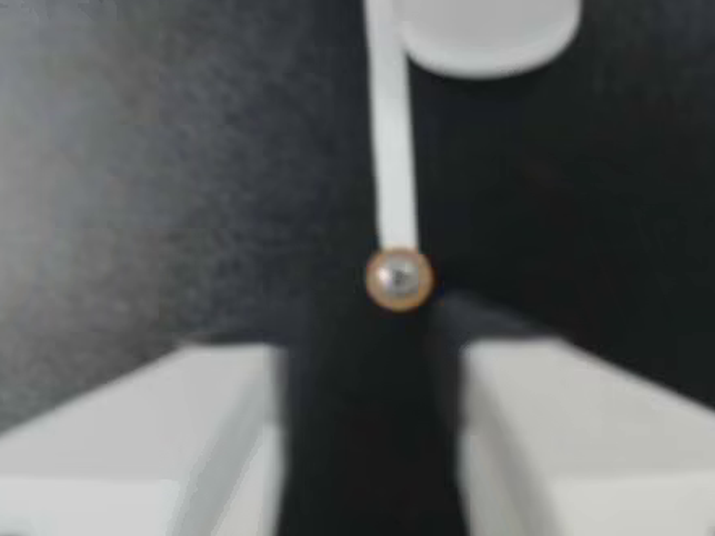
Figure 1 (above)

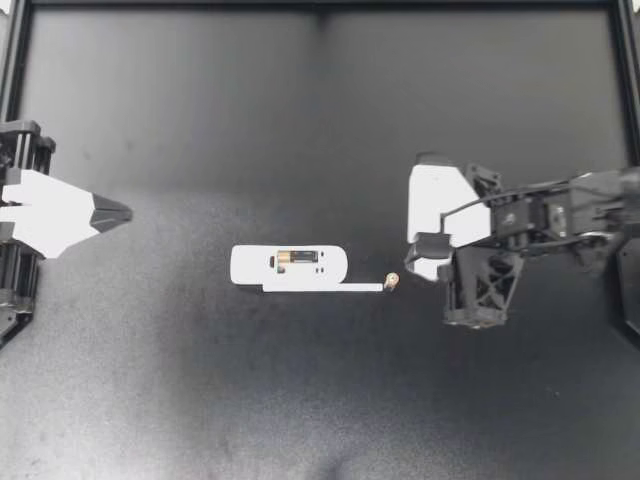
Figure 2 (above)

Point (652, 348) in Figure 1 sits 11 in from the camera.
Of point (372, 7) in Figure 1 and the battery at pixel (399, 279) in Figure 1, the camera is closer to the battery at pixel (399, 279) in Figure 1.
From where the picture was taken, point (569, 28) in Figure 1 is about 11 in away.
